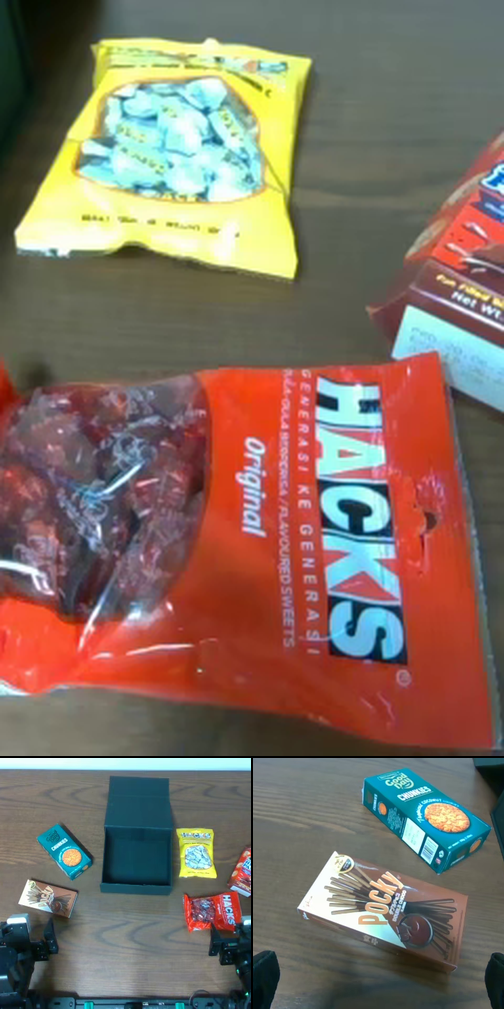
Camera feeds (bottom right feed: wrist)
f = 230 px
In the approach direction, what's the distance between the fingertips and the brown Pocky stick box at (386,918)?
3.8 in
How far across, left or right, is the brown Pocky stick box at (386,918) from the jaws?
Right 0.2 in
